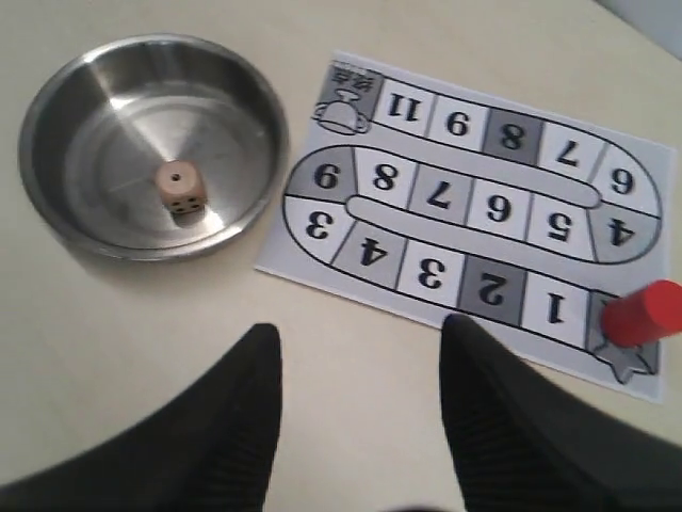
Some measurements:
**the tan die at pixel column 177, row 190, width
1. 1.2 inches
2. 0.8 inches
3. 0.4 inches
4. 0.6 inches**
1.

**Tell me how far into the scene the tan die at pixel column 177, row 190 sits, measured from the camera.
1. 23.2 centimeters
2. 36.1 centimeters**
2.

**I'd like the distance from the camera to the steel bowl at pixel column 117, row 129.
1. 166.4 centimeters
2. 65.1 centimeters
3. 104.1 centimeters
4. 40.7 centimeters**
4.

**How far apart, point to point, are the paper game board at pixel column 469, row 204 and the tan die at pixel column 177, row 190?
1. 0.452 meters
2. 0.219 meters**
2.

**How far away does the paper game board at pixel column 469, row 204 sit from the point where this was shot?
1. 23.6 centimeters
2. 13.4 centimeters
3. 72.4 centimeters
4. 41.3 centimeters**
4.

